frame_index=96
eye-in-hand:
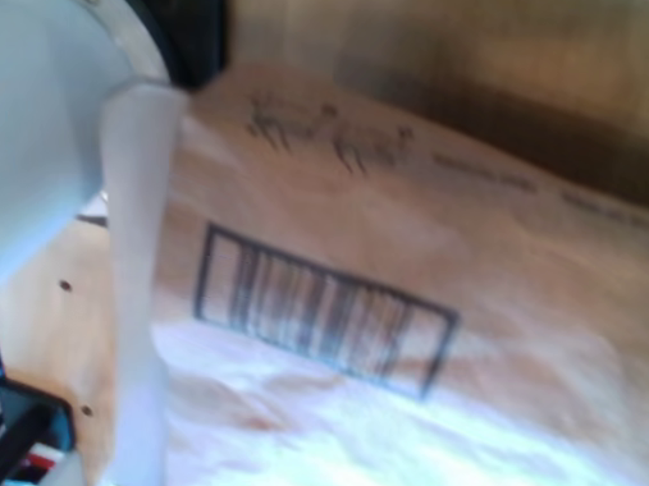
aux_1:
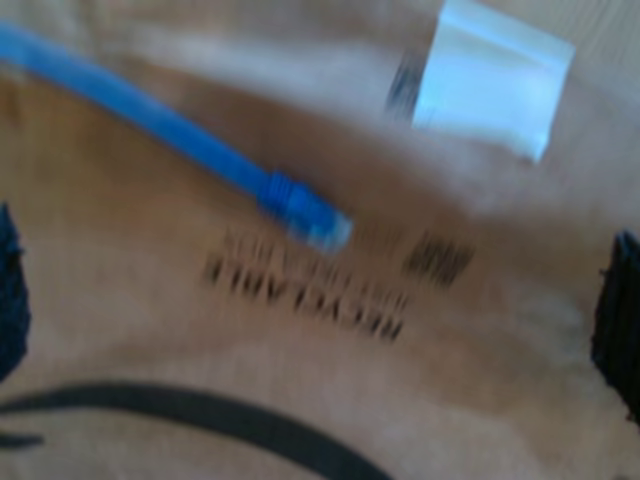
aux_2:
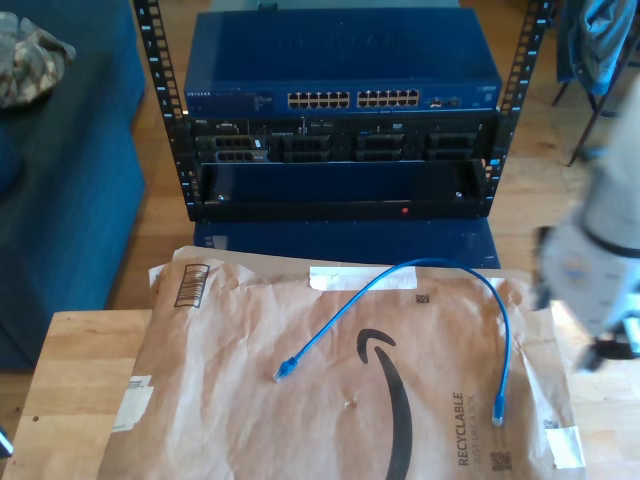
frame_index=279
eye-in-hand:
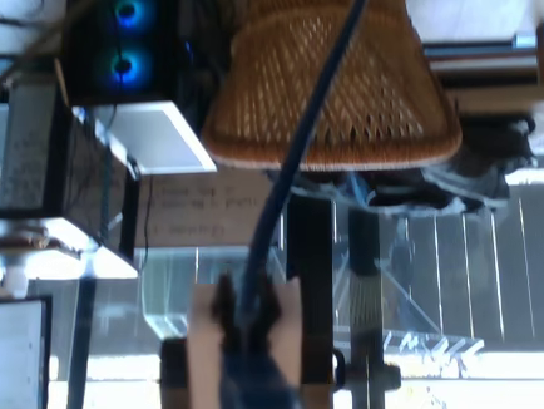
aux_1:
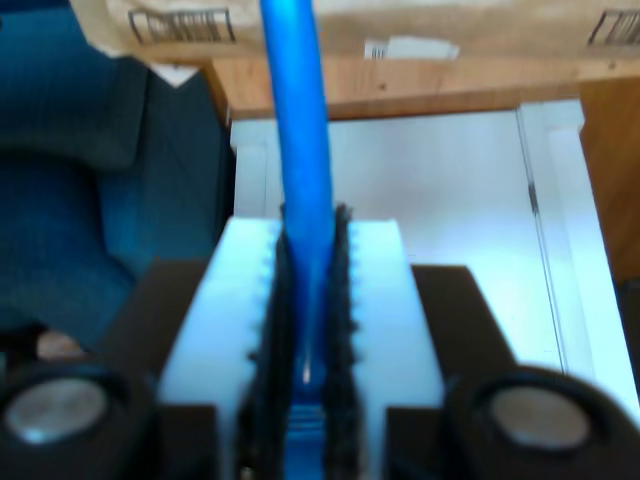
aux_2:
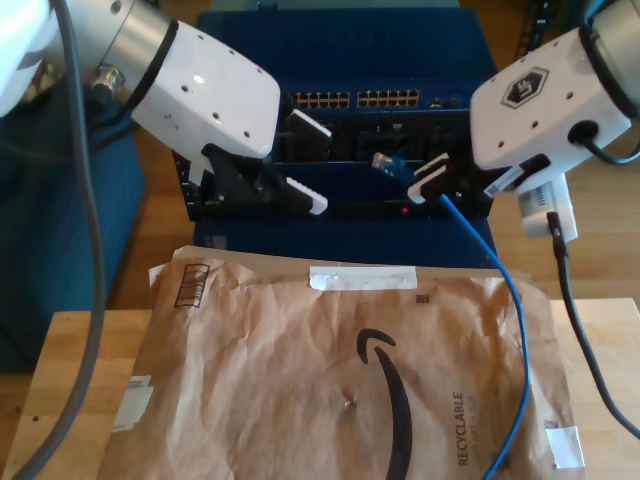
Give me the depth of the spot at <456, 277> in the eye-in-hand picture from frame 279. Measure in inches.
Approximately 115.2 inches.
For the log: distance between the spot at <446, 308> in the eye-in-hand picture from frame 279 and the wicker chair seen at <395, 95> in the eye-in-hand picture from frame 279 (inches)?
Approximately 65.4 inches.
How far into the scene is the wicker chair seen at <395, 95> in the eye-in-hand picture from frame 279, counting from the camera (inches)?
Approximately 56.5 inches.
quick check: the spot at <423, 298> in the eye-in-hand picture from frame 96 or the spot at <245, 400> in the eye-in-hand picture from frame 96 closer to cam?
The spot at <423, 298> in the eye-in-hand picture from frame 96.
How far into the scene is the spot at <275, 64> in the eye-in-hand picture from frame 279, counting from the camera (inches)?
Approximately 58.4 inches.
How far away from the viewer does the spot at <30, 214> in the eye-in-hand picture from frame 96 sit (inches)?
Approximately 10.3 inches.
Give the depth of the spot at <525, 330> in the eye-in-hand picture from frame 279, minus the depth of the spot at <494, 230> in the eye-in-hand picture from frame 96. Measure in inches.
105.1 inches.
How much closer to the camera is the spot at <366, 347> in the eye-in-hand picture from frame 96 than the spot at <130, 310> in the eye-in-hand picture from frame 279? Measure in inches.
97.8 inches.
